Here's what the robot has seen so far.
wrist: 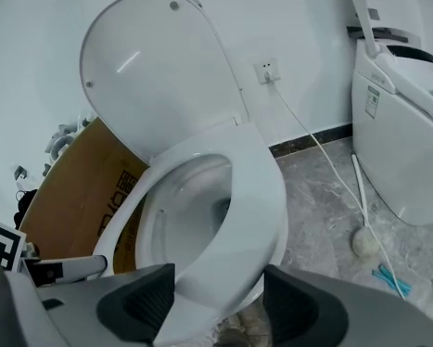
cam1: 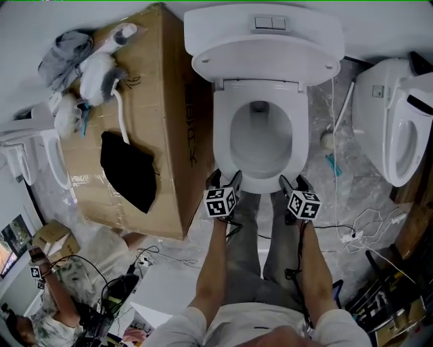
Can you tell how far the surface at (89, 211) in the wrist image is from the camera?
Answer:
29.9 centimeters.
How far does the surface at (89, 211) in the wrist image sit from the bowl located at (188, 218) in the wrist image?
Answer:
29.2 centimeters.
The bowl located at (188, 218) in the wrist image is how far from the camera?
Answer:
42.0 centimeters.
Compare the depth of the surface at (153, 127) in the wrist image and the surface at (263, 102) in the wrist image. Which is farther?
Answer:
The surface at (263, 102) in the wrist image.
